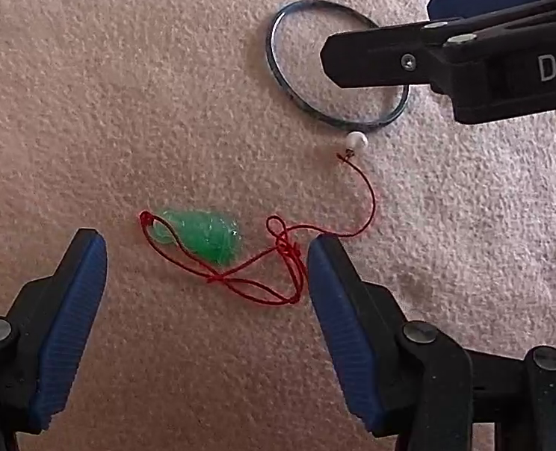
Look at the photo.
- What's the distance from my viewpoint to pixel column 285, row 338? Give it in cm.
- 15.0 cm.
- I'm trying to figure out if pixel column 360, row 296 or pixel column 294, row 327 is closer to the camera. Which?
- Pixel column 360, row 296.
- Give the depth of pixel column 58, row 101 relative to the camera. Give it in cm.
- 15.1 cm.
